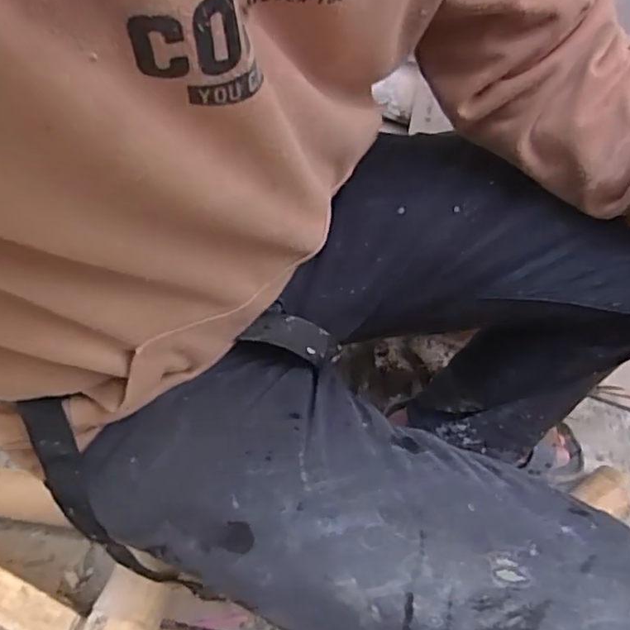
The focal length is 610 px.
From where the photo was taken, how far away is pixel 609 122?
1.171ft

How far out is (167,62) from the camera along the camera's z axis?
191 mm

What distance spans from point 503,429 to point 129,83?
1.740 ft

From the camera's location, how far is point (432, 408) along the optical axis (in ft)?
2.285

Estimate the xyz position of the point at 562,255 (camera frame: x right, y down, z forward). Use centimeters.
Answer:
(18.1, -4.3, 43.3)

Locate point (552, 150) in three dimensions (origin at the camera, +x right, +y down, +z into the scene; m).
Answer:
(0.150, -0.102, 0.377)

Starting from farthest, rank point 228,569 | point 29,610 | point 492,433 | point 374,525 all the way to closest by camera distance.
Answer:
point 492,433, point 29,610, point 228,569, point 374,525

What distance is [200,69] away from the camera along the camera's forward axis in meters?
0.196

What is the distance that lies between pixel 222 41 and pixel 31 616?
1.667ft

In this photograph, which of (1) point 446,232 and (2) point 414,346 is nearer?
(1) point 446,232

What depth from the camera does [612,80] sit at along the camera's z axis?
1.172 feet

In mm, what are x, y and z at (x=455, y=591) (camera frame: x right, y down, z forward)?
(67, 131, 277)

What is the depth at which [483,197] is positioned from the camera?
1.470 ft

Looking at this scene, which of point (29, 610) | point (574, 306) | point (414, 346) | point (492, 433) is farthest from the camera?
point (414, 346)

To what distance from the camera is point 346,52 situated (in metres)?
0.306

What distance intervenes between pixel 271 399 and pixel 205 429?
1.74 inches

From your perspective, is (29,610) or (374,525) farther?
(29,610)

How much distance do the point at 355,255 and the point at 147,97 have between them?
0.279 metres

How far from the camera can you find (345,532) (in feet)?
1.006

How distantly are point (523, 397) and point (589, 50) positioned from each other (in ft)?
1.087

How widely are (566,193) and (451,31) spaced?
127 mm

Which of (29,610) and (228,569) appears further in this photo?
(29,610)

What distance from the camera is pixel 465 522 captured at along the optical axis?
11.64 inches
